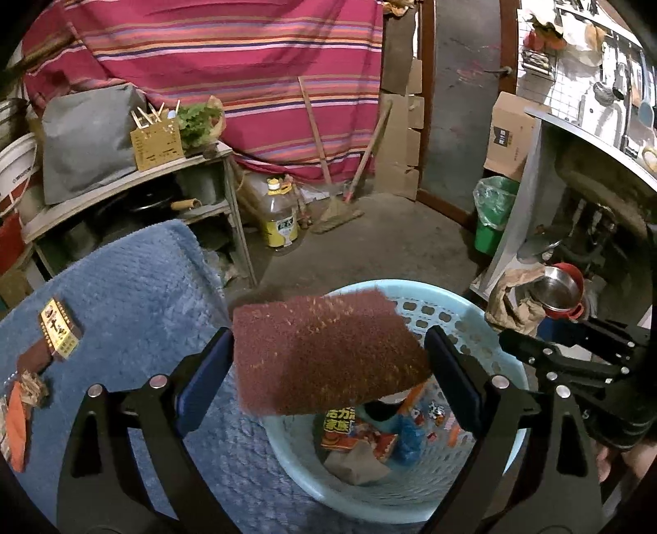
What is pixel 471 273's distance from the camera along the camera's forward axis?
105.3 centimetres

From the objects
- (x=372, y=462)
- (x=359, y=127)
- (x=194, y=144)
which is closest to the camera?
(x=372, y=462)

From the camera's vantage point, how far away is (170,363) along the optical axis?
192 mm

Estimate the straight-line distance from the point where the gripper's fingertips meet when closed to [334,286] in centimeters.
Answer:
87.3

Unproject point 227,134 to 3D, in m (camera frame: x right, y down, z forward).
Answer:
(-0.461, -0.578, 0.985)

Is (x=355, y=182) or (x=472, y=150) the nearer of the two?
(x=472, y=150)

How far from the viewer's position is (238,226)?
811 millimetres

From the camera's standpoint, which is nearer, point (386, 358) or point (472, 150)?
point (386, 358)

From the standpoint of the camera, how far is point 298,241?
1220 mm

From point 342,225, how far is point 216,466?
1287 mm

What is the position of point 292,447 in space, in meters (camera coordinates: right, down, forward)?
(-0.027, 0.136, 0.148)

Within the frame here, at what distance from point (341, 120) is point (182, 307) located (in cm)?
132.1

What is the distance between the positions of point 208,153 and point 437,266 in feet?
3.355

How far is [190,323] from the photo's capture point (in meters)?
0.233

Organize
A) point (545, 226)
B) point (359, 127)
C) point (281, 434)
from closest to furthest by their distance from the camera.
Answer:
point (281, 434) < point (545, 226) < point (359, 127)

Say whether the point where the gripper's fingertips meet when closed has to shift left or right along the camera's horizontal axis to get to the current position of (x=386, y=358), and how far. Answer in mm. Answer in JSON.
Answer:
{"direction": "right", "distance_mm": 25}

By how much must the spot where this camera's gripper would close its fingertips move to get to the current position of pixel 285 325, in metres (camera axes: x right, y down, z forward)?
(-0.019, -0.006, -0.018)

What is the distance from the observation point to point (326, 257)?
1141 mm

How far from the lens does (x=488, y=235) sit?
34.56 inches

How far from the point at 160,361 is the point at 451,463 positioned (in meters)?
0.335

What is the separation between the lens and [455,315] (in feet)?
0.878

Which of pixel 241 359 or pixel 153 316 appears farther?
pixel 153 316

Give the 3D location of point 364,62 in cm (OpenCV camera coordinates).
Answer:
(20.1, -111.3, 108.5)

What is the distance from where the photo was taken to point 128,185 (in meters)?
0.512

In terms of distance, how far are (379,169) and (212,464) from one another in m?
1.692

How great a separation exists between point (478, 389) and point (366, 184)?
5.323 feet

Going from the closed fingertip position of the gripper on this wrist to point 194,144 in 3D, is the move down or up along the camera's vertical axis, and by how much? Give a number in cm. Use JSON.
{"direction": "up", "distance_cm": 42.5}
